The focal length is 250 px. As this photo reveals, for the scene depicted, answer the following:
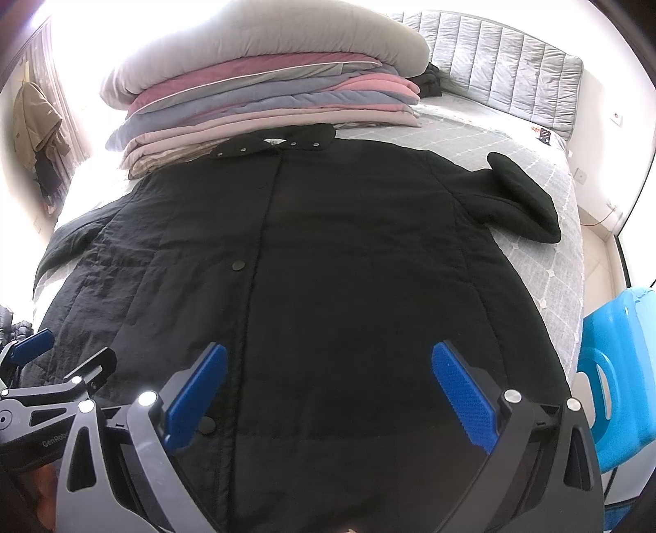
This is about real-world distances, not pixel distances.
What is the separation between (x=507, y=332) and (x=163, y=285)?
39.1 centimetres

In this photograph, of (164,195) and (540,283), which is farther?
(164,195)

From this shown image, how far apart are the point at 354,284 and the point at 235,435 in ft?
0.60

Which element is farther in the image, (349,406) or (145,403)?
(349,406)

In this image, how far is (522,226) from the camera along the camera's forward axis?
11.44 inches

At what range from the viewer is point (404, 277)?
0.26 meters

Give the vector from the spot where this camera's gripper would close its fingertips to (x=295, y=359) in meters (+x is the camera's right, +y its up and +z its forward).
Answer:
(-0.031, -0.035, 0.081)

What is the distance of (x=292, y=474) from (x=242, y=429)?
0.05m

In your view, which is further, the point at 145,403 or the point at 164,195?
the point at 164,195

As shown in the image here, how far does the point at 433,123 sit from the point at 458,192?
19.19 inches

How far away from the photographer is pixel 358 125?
0.58 meters

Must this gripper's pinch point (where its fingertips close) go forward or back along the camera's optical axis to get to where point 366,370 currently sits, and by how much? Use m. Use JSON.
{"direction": "forward", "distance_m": 0.073}

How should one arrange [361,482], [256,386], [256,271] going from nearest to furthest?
[361,482]
[256,386]
[256,271]

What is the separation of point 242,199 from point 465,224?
32.9cm

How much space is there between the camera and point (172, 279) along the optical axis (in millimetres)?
270

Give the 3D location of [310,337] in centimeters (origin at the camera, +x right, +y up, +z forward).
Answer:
(-1.7, -5.4, 22.3)

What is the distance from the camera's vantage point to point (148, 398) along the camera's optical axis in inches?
2.53

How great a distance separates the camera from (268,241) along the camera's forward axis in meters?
0.30

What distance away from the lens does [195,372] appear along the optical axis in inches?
3.46

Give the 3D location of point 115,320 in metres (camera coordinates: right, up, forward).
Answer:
(-0.268, -0.054, 0.229)

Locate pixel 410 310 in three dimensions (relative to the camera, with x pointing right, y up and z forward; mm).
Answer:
(78, -32, 236)

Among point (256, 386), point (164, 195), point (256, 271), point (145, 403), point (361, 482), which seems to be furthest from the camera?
point (164, 195)

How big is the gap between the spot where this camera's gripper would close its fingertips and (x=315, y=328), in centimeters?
10.1

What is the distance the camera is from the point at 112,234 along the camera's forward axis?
321mm

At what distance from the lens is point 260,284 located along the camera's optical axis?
26.3 centimetres

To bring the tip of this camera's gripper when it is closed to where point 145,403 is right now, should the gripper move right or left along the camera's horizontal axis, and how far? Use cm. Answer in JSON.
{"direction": "left", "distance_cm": 6.4}

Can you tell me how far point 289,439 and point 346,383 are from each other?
66 millimetres
